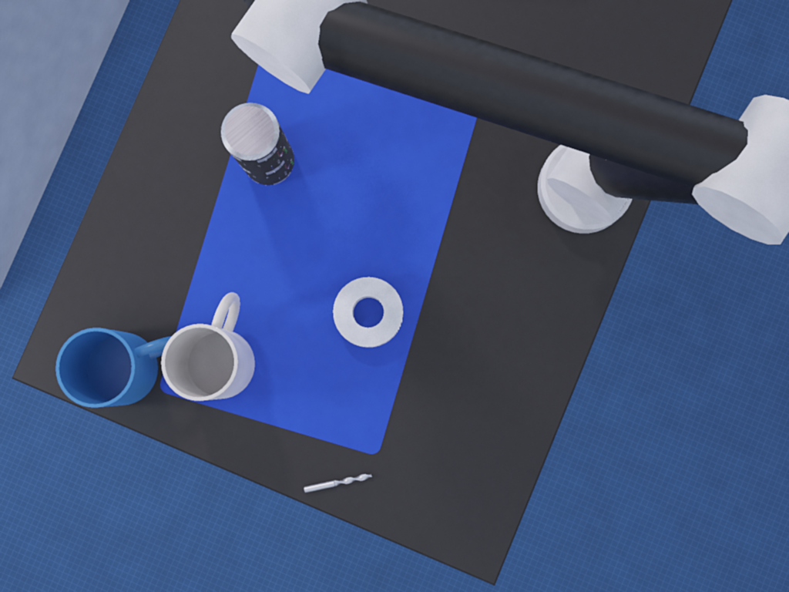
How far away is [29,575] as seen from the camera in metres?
1.773

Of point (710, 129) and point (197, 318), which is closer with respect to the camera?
point (710, 129)

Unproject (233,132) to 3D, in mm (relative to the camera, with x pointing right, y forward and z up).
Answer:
(-146, 976, 149)

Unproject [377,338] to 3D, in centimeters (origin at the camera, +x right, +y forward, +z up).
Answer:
(-1.7, 107.4, -4.3)

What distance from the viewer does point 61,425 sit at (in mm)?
1791

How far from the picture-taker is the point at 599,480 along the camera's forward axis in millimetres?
1769

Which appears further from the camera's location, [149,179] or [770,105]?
[149,179]

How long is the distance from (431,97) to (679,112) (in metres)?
0.174

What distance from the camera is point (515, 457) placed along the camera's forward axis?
1.082 meters

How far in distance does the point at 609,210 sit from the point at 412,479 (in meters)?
0.336

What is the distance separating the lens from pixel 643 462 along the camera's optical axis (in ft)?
5.806

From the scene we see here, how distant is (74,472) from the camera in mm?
1785

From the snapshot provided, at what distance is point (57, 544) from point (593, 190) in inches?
47.77

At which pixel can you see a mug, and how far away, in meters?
(108, 367), 1.091 meters

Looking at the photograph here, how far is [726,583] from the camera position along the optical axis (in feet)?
5.747

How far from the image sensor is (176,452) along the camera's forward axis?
1.784 m

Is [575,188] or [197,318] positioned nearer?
[575,188]

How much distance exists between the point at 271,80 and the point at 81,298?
0.298 meters
